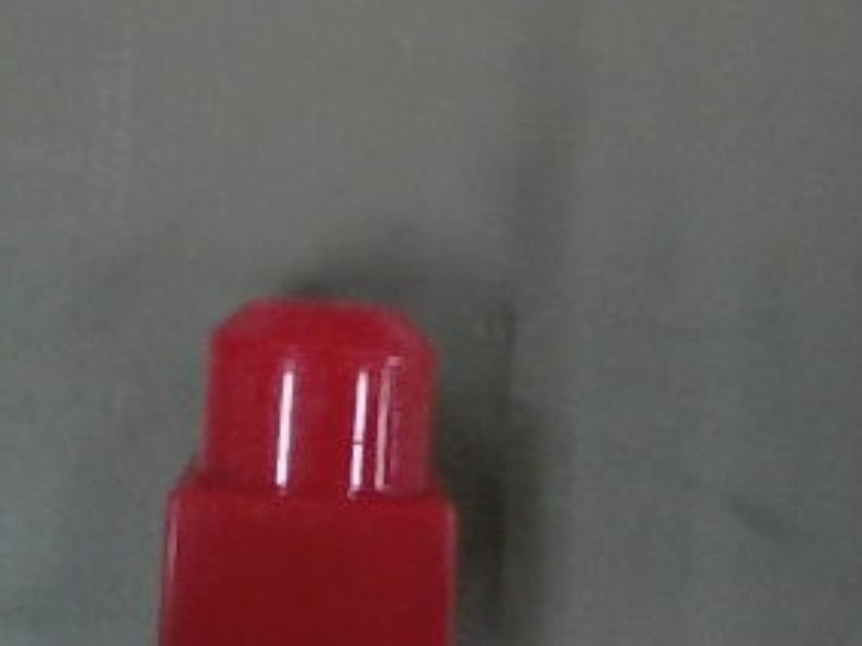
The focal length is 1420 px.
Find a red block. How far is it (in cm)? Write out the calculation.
Pixel: (309, 556)
Edges: (164, 566), (450, 581)
Apparent span = √((450 - 164)² + (581 - 566)²) = 286 px
True span ≈ 3.1 cm
Depth = focal length × true span / apparent span = 1420 × 3.1 / 286 = 15.4 cm
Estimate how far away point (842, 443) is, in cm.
18.4
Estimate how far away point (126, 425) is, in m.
0.182
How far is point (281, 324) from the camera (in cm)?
16.1
